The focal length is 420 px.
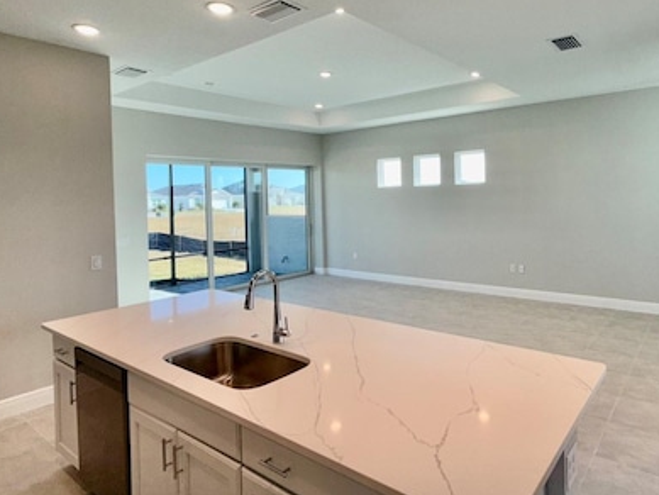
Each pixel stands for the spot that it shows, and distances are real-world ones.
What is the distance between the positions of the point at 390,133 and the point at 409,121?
490 mm

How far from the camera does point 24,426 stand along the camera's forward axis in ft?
11.7

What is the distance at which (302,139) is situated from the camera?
26.6 feet

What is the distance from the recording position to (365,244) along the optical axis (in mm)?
7821

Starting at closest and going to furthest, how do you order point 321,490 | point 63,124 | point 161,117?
point 321,490 → point 63,124 → point 161,117

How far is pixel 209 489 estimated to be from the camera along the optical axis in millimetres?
1715

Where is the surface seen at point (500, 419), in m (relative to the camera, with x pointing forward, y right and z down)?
(1.22, 0.51, 0.49)

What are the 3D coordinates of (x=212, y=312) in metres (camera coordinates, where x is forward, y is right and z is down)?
(2.63, -0.61, 0.34)

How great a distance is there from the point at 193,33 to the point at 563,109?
175 inches

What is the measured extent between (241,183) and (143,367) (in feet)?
19.5

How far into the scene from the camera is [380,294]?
21.7 feet

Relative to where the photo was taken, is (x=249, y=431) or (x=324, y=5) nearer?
(x=249, y=431)

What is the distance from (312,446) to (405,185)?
618 cm

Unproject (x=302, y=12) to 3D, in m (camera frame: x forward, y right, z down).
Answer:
(2.67, -0.16, -1.53)

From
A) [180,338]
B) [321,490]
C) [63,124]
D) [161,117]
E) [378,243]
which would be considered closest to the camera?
[321,490]

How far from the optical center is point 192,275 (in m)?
7.48

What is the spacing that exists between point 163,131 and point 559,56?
17.4 ft

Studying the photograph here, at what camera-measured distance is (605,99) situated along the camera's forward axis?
15.1 feet

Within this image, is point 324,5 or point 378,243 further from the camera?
point 378,243

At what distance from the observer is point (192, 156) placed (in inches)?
265

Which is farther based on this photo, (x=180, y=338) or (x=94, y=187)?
(x=94, y=187)

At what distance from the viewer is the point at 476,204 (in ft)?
20.0

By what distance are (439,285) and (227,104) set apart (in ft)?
13.9
